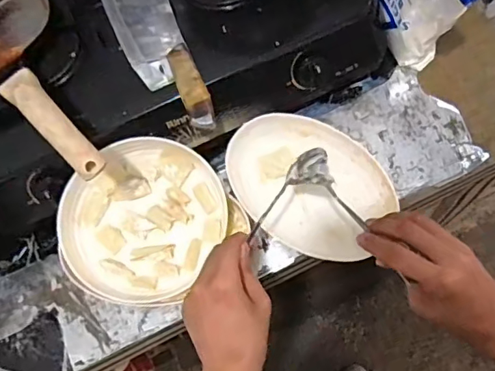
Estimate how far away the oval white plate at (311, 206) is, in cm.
63.1
